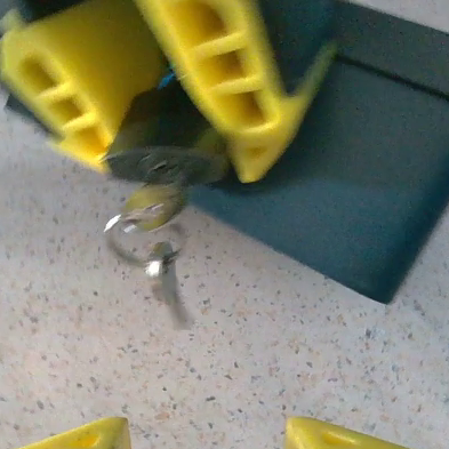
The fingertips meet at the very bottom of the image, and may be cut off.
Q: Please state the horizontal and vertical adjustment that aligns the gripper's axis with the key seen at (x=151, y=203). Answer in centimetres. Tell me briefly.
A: Move 1.5 cm to the left and 3.6 cm up.
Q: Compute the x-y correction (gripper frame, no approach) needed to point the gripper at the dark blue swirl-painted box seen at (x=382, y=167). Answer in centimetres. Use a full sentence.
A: The gripper should go 5.0 cm to the right and 4.4 cm up.
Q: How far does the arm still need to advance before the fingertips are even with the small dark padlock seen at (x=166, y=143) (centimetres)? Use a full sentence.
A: To be level with the small dark padlock seen at (x=166, y=143), the gripper must still advance 4.7 cm.
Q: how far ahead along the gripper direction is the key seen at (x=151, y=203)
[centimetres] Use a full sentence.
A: Only counting the approach direction, the key seen at (x=151, y=203) is forward of the fingertip plane by 4.6 cm.
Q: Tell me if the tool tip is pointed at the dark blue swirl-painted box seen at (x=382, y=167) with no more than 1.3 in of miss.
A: no
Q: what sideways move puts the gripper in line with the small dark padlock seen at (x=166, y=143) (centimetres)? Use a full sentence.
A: The side offset from the fingertips to the small dark padlock seen at (x=166, y=143) works out to 1.0 cm to the left.
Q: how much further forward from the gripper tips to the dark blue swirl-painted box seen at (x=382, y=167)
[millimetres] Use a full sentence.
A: The gripper's remaining advance to be level with the dark blue swirl-painted box seen at (x=382, y=167) is 58 mm.
